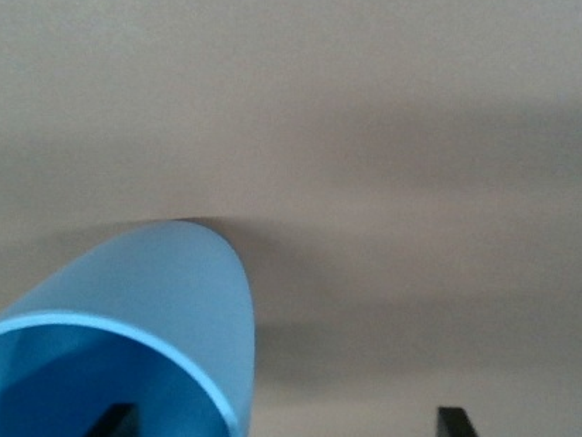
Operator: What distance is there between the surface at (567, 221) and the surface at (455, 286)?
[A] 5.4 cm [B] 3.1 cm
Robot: A
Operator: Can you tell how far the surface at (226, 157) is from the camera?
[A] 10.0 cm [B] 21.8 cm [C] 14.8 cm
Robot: B
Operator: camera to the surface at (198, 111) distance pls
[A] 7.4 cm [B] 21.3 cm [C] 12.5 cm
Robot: B
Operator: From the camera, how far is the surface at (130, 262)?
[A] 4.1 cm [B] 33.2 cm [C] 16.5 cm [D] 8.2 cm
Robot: C
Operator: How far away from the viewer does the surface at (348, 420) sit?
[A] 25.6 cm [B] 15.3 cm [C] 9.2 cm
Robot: A
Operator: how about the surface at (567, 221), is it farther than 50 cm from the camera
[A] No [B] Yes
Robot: A
